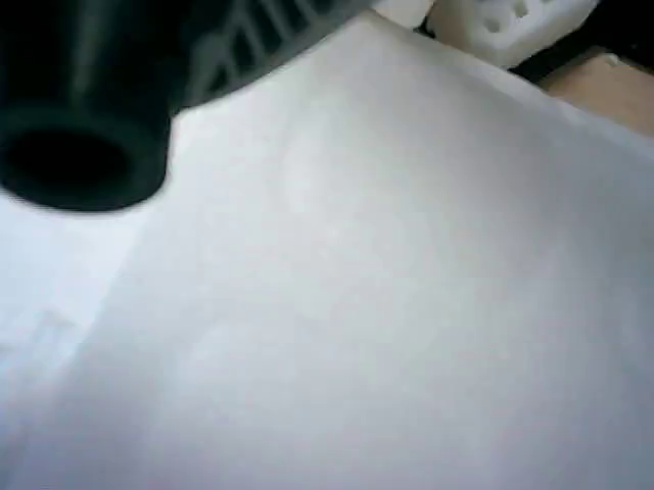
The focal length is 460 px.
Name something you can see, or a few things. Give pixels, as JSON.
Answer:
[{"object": "sleeve", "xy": [86, 143]}]

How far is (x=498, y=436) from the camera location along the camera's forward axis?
0.799 ft

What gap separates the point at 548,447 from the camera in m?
0.25
